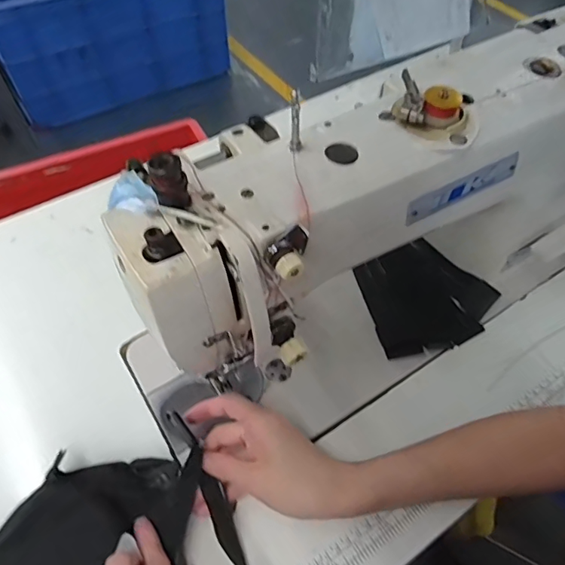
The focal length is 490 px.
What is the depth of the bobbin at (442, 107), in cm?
32.6
